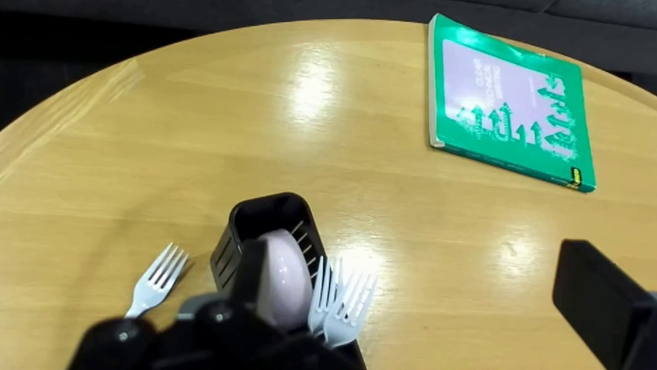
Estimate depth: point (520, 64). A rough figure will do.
0.76 metres.
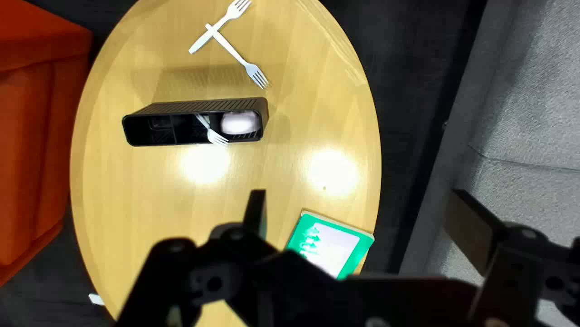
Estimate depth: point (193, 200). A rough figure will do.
0.84 metres.
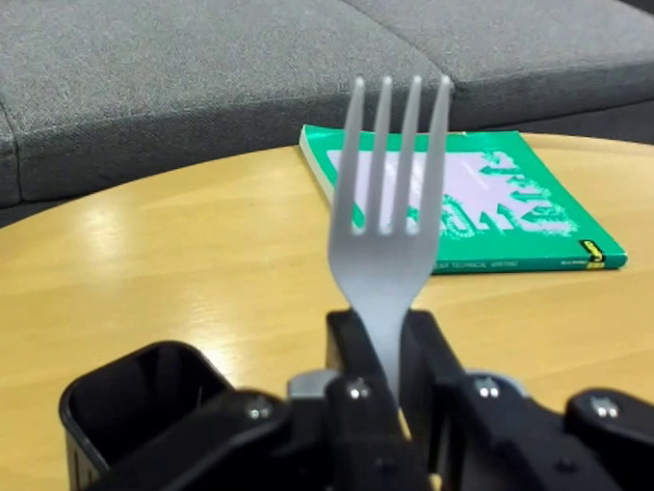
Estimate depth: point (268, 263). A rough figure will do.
0.54 metres.
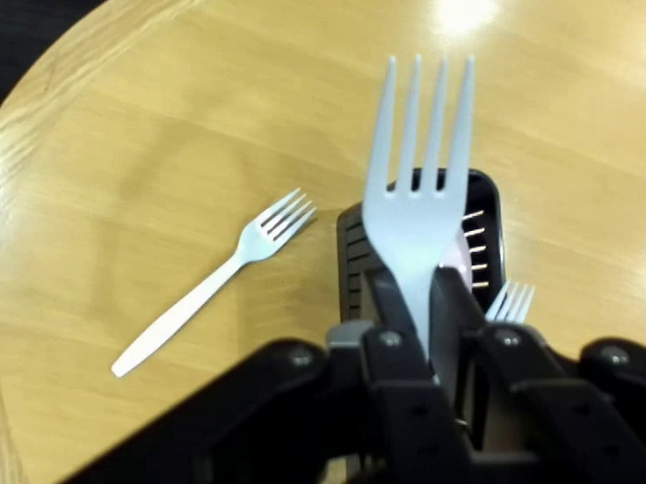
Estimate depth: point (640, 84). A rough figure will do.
0.57 metres.
